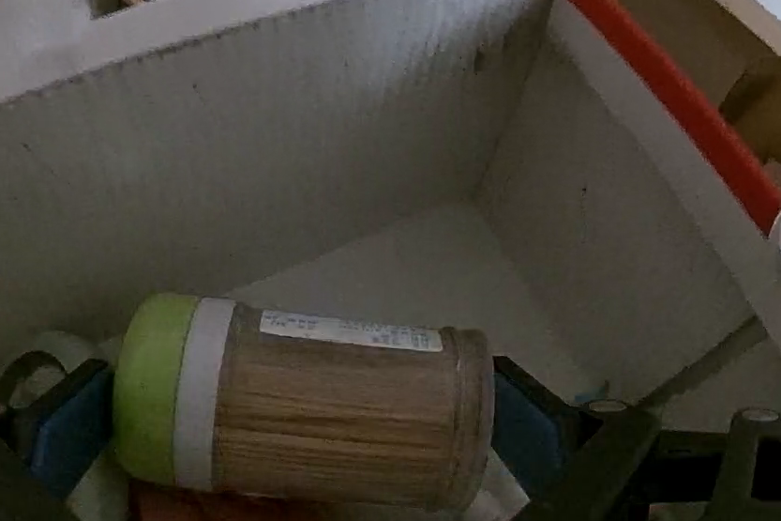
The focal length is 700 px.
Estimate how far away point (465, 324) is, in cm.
21.9
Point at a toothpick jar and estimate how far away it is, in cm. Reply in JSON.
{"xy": [306, 403], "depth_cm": 12.4}
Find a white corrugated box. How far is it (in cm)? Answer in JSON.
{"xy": [116, 158], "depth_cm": 14.7}
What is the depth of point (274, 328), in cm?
13.3
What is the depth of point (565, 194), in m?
0.196
